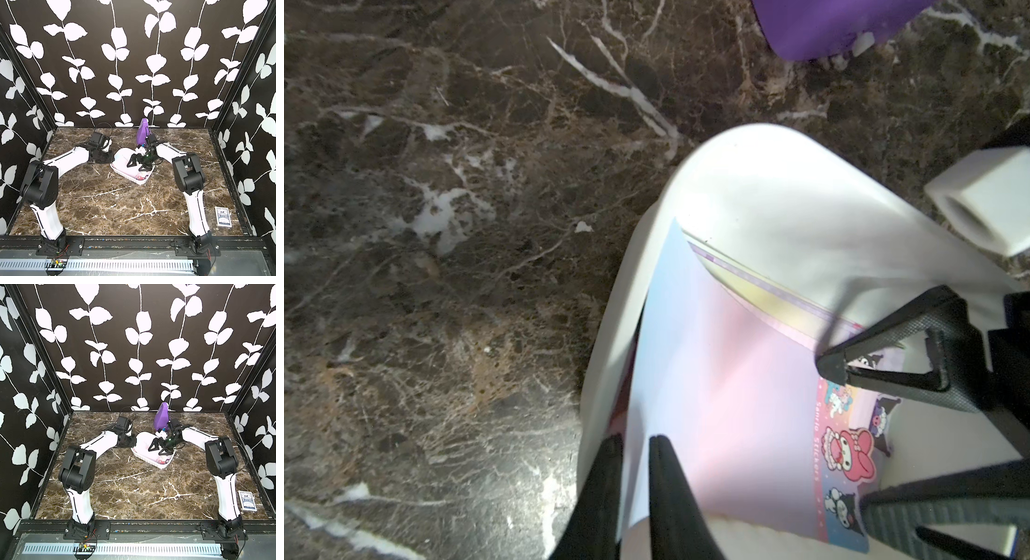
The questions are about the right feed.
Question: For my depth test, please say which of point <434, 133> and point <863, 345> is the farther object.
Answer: point <863, 345>

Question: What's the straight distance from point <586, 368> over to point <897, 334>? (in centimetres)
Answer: 17.0 centimetres

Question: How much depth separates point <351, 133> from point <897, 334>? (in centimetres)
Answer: 6.7 centimetres

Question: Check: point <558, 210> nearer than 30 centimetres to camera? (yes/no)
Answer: yes

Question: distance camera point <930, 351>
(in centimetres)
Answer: 18.9 centimetres

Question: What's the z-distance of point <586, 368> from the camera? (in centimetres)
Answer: 15.9 centimetres

